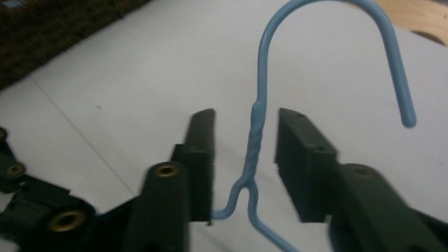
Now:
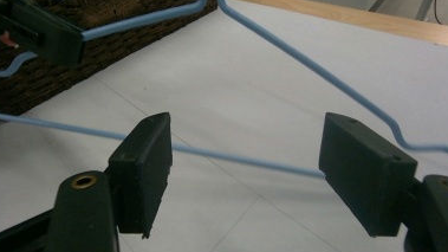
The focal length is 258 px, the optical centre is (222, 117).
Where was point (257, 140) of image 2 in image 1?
[243, 213]
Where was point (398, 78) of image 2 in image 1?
[433, 121]
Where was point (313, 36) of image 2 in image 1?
[327, 32]
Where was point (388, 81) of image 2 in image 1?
[419, 124]
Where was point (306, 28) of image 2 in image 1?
[319, 18]
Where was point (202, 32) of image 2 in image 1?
[180, 10]
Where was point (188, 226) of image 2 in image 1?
out of view
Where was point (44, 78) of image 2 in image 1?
out of view
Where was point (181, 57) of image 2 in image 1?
[149, 53]
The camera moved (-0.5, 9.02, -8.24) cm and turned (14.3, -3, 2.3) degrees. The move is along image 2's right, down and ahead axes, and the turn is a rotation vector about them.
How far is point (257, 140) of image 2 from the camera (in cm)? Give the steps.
Match in image 1: (243, 213)
Lens distortion: small
With the camera's turn undone = (243, 213) rotated by (-14.3, 3, -2.3) degrees = (266, 295)
Parallax in y = 295 − 140 = 155 px
Pixels from centre = 295 − 117 = 178 px
Depth = (focal length × move down − pixels from centre × move ahead) / parallax = (258 × 9.02 − 178 × (-8.24)) / 155 = (2327.16 − (-1466.72)) / 155 = 3793.88 / 155 = 24.5 cm
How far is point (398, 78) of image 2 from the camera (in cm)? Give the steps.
Match in image 1: (433, 121)
Lens distortion: small
With the camera's turn undone = (433, 121) rotated by (-14.3, 3, -2.3) degrees = (465, 179)
Parallax in y = 179 − 78 = 101 px
Pixels from centre = 179 − 117 = 62 px
Depth = (focal length × move down − pixels from centre × move ahead) / parallax = (258 × 9.02 − 62 × (-8.24)) / 101 = (2327.16 − (-510.88)) / 101 = 2838.04 / 101 = 28.1 cm
